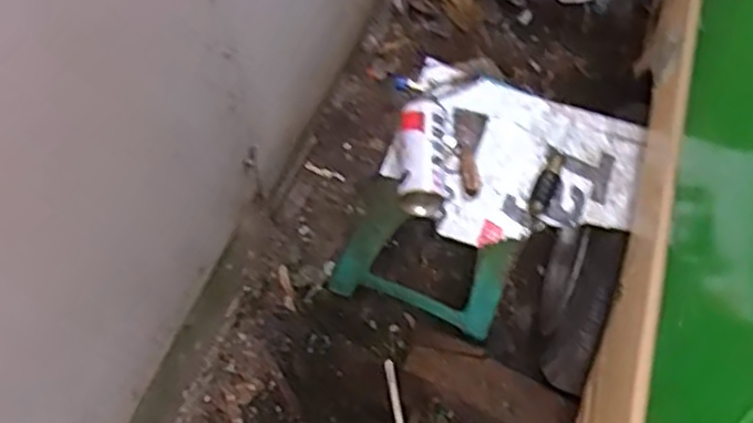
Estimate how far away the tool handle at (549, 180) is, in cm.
109.2
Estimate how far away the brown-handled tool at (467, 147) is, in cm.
112.3
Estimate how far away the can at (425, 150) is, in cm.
106.3
